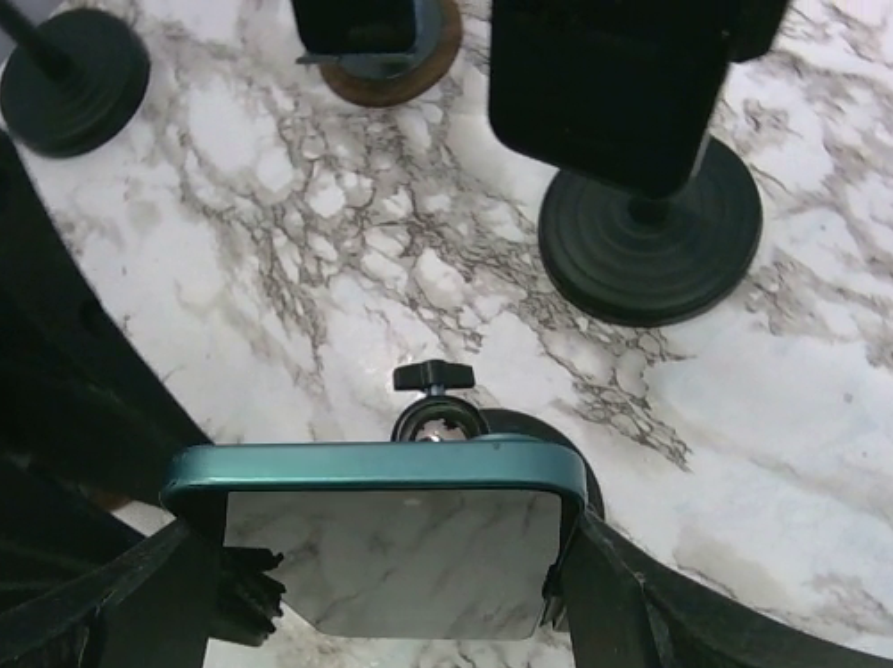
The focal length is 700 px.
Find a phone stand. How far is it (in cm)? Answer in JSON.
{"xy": [366, 79], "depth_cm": 42.7}
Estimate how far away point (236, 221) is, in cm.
43.5
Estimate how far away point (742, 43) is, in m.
0.170
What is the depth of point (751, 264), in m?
0.355
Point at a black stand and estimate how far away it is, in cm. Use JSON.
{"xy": [639, 262], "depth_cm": 35.3}
